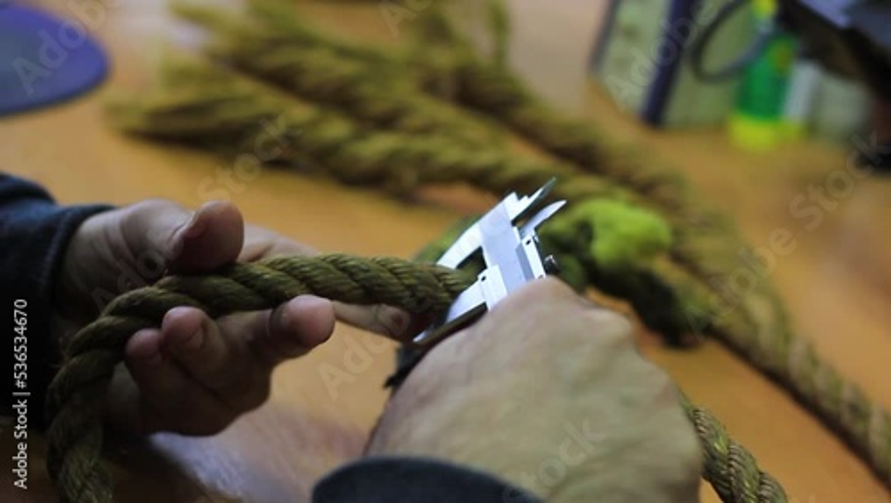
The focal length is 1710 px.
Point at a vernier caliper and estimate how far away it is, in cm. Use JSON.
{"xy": [498, 259], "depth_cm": 64.5}
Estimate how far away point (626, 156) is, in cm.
96.3
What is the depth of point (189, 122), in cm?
94.6
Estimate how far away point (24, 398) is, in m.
0.69
